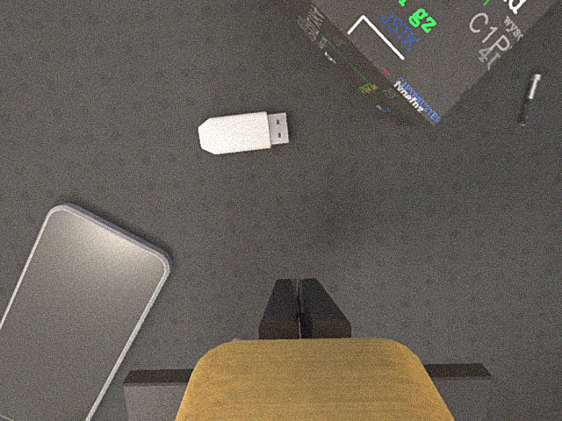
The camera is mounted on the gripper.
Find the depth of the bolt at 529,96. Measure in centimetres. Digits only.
17.0
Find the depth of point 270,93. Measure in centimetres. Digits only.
17.3
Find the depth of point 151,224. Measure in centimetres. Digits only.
18.9
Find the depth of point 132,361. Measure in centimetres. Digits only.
20.9
